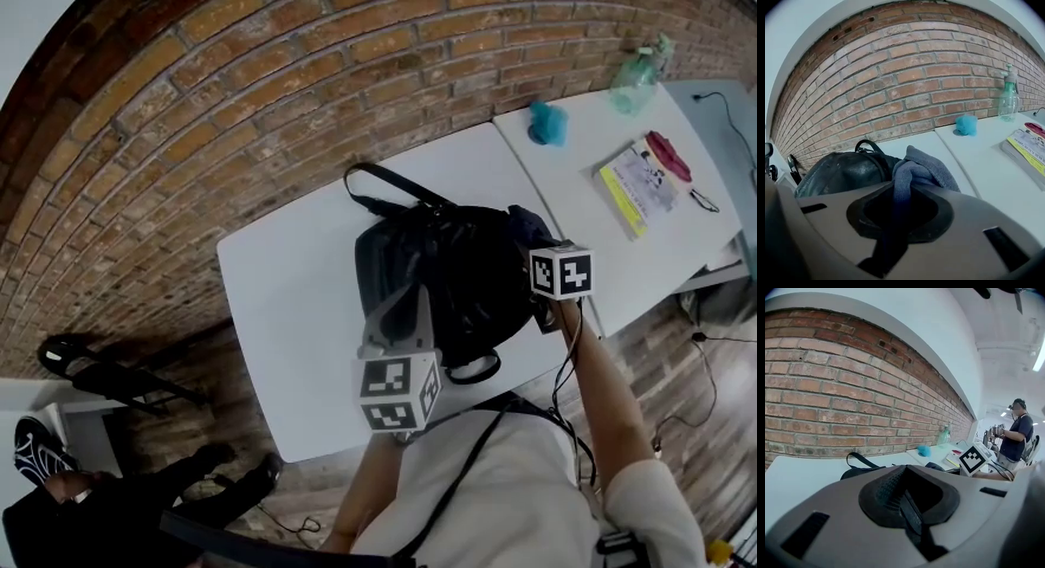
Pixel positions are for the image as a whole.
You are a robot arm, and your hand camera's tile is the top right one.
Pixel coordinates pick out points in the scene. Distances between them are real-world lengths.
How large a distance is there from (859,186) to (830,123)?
476 mm

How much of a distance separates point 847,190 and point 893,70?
417 mm

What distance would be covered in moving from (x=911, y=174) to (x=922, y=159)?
0.027 m

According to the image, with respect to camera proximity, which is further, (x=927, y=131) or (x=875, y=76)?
(x=927, y=131)

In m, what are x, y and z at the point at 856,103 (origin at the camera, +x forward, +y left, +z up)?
(0.340, 0.234, 0.176)

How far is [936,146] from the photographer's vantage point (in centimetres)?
30.5

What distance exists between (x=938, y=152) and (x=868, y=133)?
1.152 feet

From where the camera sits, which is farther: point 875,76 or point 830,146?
point 830,146

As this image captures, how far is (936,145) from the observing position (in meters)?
0.308

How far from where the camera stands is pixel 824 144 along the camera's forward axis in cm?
45.1

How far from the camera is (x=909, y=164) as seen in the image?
0.352 feet

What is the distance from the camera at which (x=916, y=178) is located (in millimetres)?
100

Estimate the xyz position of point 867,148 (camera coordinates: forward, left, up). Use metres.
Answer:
(0.430, 0.208, -0.044)

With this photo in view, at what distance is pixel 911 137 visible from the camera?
0.412 m

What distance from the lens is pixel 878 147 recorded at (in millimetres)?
395

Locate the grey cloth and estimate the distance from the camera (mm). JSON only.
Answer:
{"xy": [919, 166], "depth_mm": 103}

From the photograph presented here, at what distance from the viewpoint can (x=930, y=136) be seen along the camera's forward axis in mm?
372

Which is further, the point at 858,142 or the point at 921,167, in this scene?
the point at 858,142
